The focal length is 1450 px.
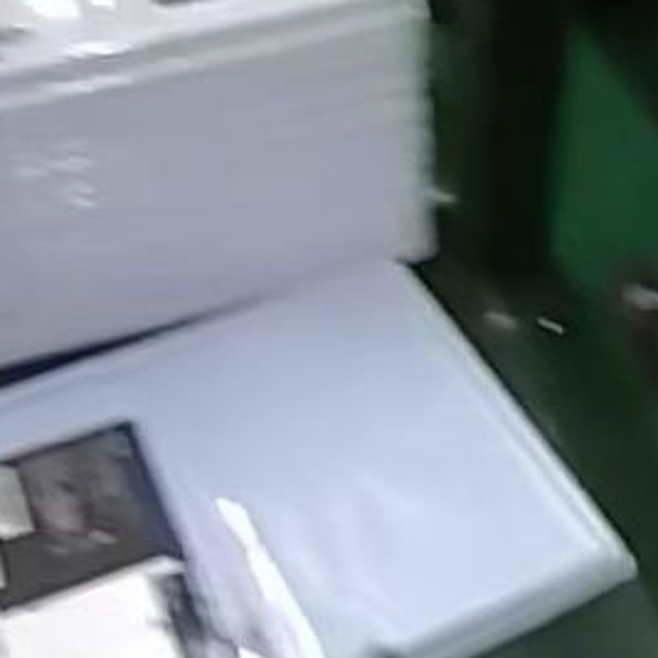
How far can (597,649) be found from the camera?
24.92 inches

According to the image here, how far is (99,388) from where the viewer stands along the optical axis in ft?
2.584

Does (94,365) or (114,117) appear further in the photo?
(94,365)

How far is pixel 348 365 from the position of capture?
0.781m

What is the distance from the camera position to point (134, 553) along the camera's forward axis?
693 mm

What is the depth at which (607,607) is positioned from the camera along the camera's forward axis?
2.122 feet

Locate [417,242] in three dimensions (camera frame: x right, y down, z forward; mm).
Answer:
(51, -50, 837)

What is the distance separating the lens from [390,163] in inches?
31.16

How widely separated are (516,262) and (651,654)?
0.287m

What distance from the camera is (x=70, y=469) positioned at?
2.409 ft

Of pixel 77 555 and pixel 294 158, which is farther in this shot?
pixel 294 158

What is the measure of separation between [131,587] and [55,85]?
0.243m

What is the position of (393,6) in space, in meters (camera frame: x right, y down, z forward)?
(0.033, -0.164, 0.733)

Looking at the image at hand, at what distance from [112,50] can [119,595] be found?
0.268 metres

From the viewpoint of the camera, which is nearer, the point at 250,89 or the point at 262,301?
the point at 250,89

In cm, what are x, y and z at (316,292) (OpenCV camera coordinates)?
(-0.7, -2.1, 81.1)

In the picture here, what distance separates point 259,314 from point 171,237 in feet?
0.220

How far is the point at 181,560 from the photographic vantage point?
26.86 inches

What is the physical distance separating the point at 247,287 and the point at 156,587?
19.7 cm

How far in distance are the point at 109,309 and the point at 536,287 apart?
240 millimetres

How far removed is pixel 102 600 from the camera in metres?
0.673
